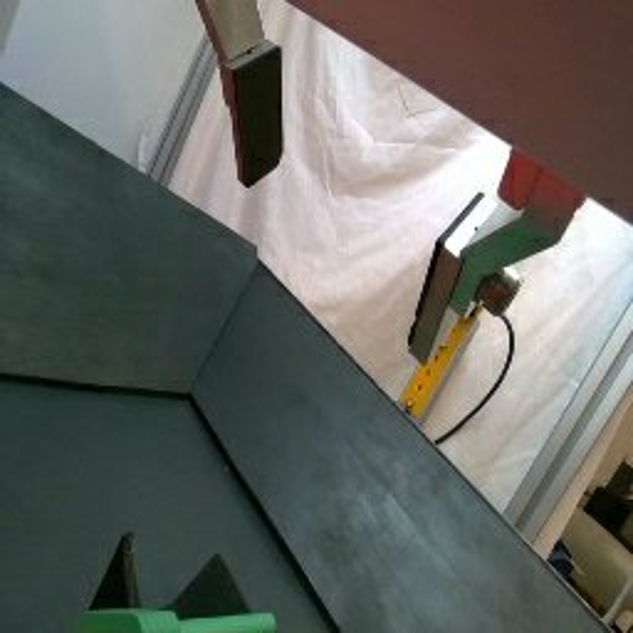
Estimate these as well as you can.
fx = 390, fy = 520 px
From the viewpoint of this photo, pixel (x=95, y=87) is 34.0 inches away.
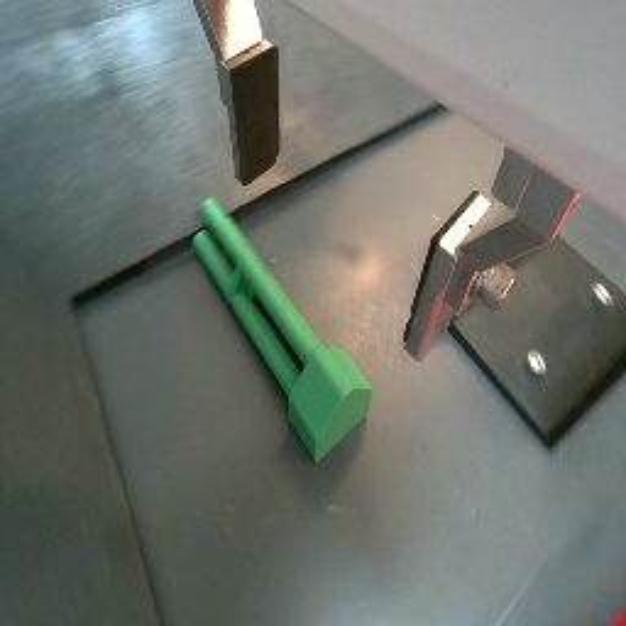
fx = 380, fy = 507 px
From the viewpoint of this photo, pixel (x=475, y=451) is 8.5 inches away.
